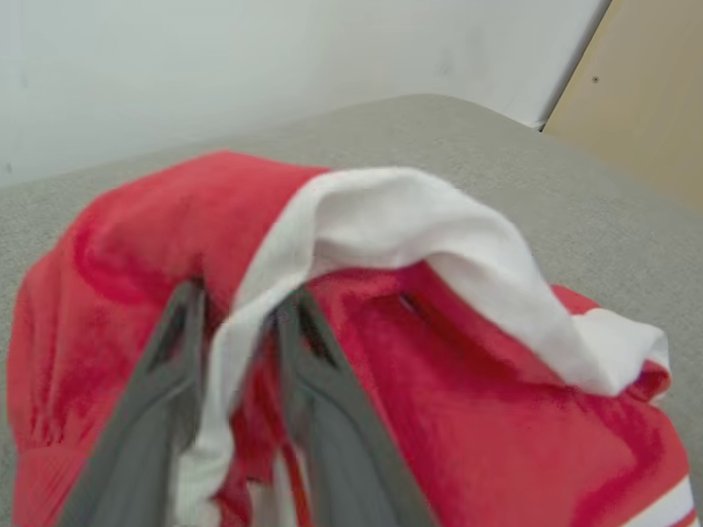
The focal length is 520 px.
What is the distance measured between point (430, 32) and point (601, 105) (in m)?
0.52

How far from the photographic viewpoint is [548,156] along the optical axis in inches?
21.30

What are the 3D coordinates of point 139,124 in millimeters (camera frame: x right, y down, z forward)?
(-225, -150, 519)

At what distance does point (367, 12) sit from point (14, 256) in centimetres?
58.0

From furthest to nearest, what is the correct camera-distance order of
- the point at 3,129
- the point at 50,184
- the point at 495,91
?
the point at 495,91, the point at 3,129, the point at 50,184

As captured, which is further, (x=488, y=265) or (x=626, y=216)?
(x=626, y=216)

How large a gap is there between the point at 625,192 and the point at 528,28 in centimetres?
62.3

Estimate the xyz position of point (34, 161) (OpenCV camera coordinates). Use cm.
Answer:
(-30.7, -9.9, 45.1)

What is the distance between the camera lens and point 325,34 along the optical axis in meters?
0.64

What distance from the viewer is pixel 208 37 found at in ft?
1.70

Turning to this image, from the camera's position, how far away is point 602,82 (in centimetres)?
114.5

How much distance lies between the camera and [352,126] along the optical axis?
49.0 cm

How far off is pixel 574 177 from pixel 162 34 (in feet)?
1.34

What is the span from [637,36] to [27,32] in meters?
1.08

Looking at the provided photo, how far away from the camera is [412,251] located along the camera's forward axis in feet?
0.32

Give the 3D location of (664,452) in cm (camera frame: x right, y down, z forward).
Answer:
(8.5, 5.2, 17.0)

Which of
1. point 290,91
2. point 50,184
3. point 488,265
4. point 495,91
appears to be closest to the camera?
point 488,265

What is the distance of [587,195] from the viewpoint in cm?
47.6

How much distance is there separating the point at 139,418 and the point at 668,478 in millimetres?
161

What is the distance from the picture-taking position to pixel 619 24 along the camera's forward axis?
1.09 meters

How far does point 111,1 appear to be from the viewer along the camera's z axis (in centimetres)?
42.0

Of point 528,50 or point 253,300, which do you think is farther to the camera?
point 528,50

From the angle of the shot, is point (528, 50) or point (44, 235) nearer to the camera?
point (44, 235)
